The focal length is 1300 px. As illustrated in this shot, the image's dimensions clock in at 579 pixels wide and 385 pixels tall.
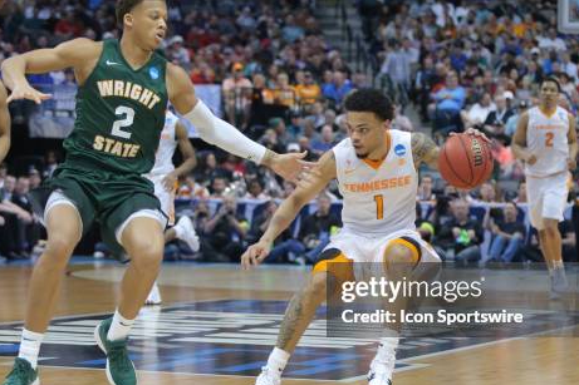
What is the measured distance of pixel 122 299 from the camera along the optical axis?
6.81m

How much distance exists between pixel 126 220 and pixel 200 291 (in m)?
7.51

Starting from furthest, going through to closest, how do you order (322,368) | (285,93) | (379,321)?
(285,93) > (379,321) > (322,368)

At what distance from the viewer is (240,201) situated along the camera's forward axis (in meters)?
19.2

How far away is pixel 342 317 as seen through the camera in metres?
11.2

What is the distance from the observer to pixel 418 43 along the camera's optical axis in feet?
82.2

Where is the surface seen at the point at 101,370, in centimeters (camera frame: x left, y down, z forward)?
(114, 108, 778)

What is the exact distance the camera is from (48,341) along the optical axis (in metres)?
9.26

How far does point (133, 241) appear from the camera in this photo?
6577 millimetres

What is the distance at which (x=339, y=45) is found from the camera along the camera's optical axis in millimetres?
27497

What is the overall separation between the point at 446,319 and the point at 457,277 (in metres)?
4.30

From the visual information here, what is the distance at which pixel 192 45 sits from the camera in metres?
25.7

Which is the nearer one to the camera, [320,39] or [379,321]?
[379,321]

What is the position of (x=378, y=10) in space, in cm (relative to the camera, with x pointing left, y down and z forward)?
(-186, -381, 2725)

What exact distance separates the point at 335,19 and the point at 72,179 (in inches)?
872

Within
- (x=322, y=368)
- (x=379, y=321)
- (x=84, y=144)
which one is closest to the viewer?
(x=84, y=144)

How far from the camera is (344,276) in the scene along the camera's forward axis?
6.92 m

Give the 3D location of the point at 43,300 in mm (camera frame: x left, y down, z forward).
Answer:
(1237, 543, 6483)

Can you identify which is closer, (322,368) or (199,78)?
(322,368)

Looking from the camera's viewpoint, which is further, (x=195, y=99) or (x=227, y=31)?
(x=227, y=31)

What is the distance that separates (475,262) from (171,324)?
24.2 feet

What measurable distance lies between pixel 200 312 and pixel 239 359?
11.0 ft

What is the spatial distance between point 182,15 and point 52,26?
302 cm
